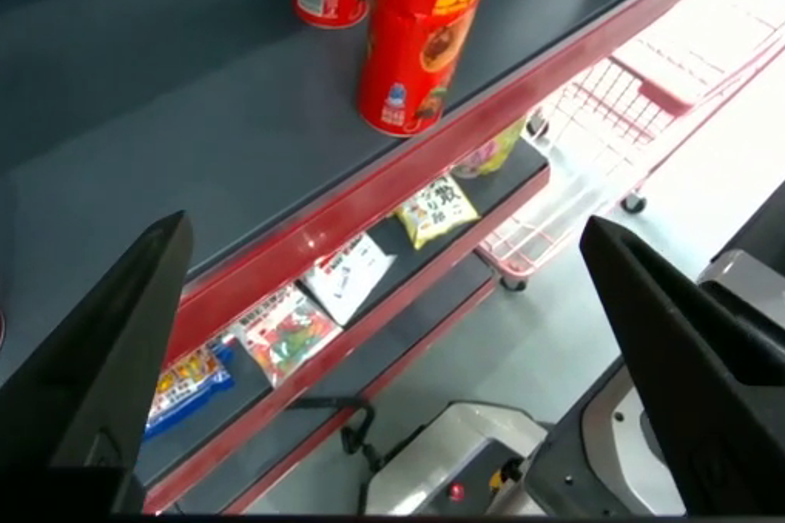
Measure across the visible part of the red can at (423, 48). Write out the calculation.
Physical span ≈ 5.9 cm
Edge pixels: (368, 42), (459, 53)
Span in the image = √((459 − 368)² + (53 − 42)²) = 92 px
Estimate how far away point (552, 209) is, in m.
1.429
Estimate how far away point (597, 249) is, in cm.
11.8
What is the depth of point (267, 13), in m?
0.427
